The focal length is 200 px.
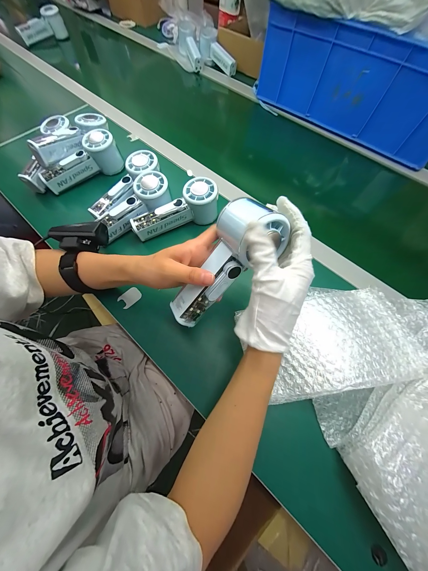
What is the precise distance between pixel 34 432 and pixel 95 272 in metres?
0.17

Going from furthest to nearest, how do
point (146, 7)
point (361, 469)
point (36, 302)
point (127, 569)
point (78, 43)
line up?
point (78, 43) > point (146, 7) > point (36, 302) > point (361, 469) > point (127, 569)

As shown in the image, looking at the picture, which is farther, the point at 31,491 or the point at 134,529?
the point at 134,529

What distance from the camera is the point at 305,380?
0.24 meters

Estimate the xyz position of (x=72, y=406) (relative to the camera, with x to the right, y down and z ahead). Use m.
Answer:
(-0.145, 0.123, 0.202)

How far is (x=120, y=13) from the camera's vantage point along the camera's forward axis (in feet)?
2.40

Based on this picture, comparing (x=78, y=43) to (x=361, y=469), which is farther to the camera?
(x=78, y=43)

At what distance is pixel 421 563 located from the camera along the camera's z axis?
165 mm

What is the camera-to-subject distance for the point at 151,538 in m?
0.16

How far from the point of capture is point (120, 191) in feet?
1.12

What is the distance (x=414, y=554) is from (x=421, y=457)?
7.2 centimetres

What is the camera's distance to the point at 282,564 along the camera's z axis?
2.008 feet

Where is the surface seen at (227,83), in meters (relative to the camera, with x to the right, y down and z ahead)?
(0.040, -0.607, 0.592)

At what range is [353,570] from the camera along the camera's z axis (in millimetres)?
199

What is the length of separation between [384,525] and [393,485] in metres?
0.03

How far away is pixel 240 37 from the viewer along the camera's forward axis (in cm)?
53.9

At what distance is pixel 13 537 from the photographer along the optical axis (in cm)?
12.5

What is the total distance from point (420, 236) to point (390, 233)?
0.307 ft

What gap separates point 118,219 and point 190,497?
0.37 meters

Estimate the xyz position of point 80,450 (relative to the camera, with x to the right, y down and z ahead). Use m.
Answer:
(-0.121, 0.150, 0.179)

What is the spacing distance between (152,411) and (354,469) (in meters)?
0.32

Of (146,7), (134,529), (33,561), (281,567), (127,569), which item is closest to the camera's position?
(33,561)

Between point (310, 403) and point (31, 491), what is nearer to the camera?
point (31, 491)
